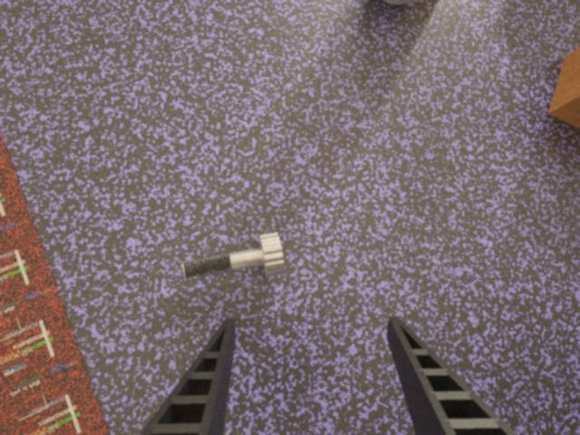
Prompt: What distance separates the bolt at <242, 259> from the camera? Answer in a sentence.
Response: From the viewpoint of this photo, the bolt at <242, 259> is 185 mm away.

Prompt: Is distance camera to the spot at pixel <153, 271> smaller than 100 mm? Return a boolean.
Response: False

Prompt: From the camera's point of view, is the spot at pixel <471, 312> or the spot at pixel <485, 22> farther away? Answer in a sentence.
Response: As for the spot at pixel <485, 22> and the spot at pixel <471, 312>, the farther away is the spot at pixel <485, 22>.

